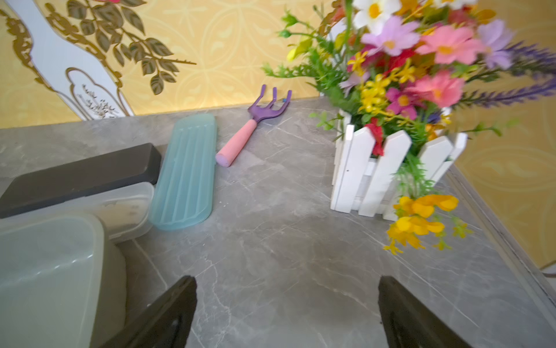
To center on the black case @ column 137, row 158, the arm must translate left.
The forward offset of the black case @ column 137, row 158 from the gripper's fingertips along the approach axis is 22.3 centimeters.
